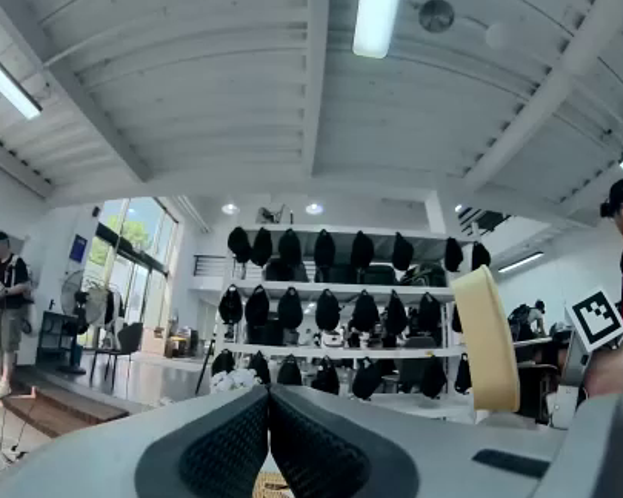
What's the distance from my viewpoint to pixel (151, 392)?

1889 millimetres

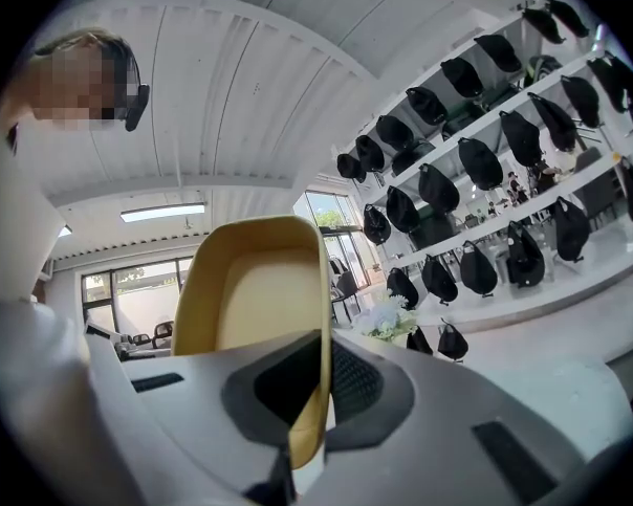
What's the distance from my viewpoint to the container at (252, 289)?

156 millimetres

